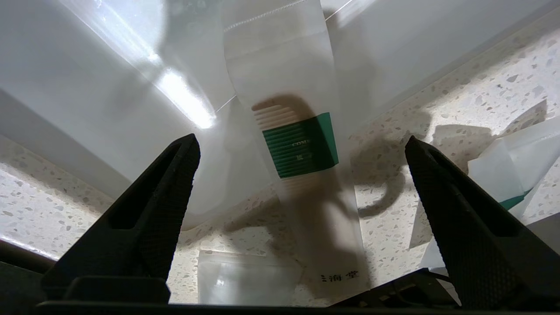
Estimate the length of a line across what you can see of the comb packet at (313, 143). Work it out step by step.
True span ≈ 3.9 cm
Endpoints: (260, 153), (346, 138)
Span in the image = sqrt((346 - 260)^2 + (153 - 138)^2) = 87 px
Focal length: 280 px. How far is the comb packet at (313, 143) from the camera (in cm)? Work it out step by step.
Distance from the camera = focal length * true span / span in the image = 280 * 3.9 / 87 = 12.6 cm
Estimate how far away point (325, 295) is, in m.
0.21
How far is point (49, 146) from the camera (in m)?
0.14
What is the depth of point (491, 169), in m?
0.12
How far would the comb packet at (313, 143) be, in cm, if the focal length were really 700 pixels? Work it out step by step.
Distance from the camera = focal length * true span / span in the image = 700 * 3.9 / 87 = 31.4 cm
